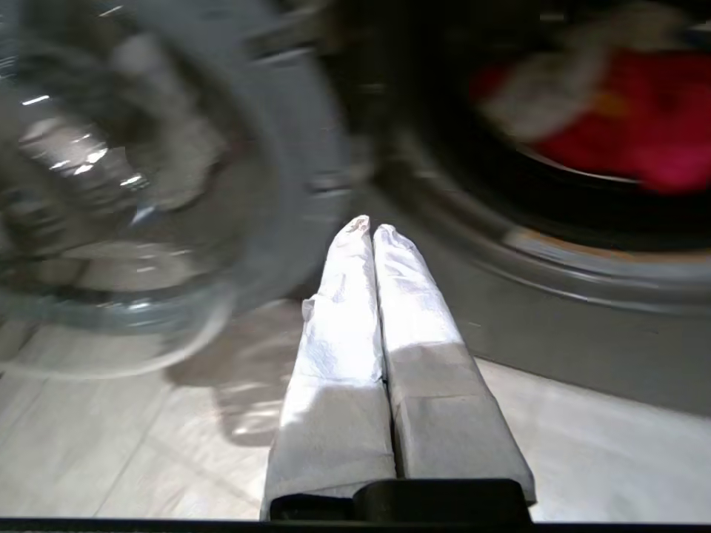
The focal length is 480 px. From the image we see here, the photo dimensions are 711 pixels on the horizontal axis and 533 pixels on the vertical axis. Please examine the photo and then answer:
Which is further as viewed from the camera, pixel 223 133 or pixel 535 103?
pixel 535 103

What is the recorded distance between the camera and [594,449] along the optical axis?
73.0 centimetres

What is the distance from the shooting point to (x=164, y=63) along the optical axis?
35.7cm

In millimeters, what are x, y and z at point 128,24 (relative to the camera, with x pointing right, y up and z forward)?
(-160, 170, 332)

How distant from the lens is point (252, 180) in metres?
0.456

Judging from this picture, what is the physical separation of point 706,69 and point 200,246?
1.758ft

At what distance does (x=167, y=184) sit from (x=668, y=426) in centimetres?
74.9

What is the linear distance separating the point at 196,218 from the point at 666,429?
71.0cm

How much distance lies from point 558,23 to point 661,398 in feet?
1.804

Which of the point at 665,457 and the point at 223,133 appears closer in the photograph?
the point at 223,133

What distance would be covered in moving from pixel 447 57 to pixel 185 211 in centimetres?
31.7

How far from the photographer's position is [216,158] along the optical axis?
433 millimetres

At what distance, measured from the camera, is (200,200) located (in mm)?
475

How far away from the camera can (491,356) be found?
81.5cm

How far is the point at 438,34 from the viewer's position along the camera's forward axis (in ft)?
1.635

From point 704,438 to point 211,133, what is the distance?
0.761 m

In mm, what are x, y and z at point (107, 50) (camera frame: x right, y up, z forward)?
(-184, 160, 348)

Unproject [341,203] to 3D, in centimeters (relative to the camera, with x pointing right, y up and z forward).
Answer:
(-1.7, 6.4, 50.2)

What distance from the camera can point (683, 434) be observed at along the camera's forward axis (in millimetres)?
708

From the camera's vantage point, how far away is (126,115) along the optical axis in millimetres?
396
